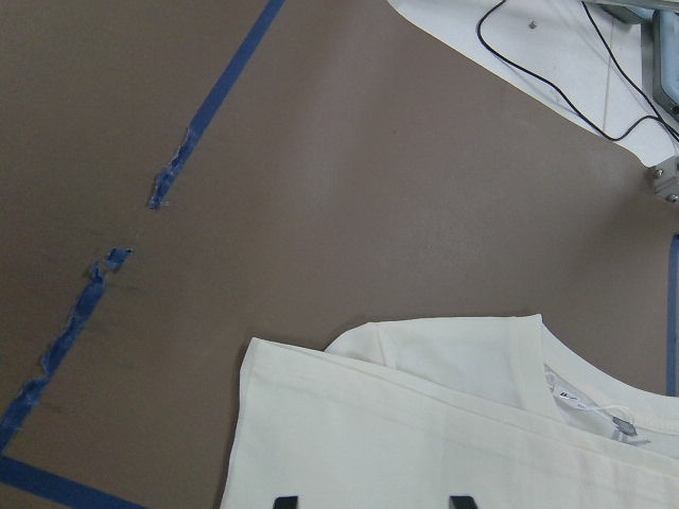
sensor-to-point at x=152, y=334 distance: 257 mm.
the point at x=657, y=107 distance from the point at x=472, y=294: 576 mm.
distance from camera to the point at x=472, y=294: 342 mm.
